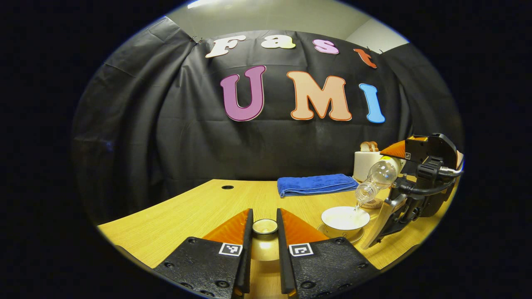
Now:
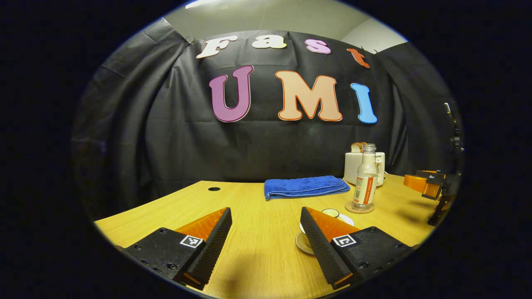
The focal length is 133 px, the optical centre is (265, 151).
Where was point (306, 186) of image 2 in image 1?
[319, 184]
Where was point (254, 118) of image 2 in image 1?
[267, 117]
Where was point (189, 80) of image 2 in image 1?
[199, 79]
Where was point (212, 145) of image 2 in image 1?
[225, 144]
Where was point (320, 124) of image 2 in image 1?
[331, 124]
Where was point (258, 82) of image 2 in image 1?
[270, 82]
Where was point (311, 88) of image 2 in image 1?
[321, 88]
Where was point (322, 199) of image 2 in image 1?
[334, 196]
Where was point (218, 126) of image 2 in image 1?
[230, 125]
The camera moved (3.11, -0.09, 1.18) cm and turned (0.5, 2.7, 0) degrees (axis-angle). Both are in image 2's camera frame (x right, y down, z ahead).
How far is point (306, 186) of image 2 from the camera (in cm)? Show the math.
Same point in image 1: (319, 184)
Lens distortion: too large to triangulate
Estimated depth ≈ 49.6 cm
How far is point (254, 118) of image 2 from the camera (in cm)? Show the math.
Same point in image 1: (267, 117)
Lens distortion: too large to triangulate
Estimated depth ≈ 62.3 cm
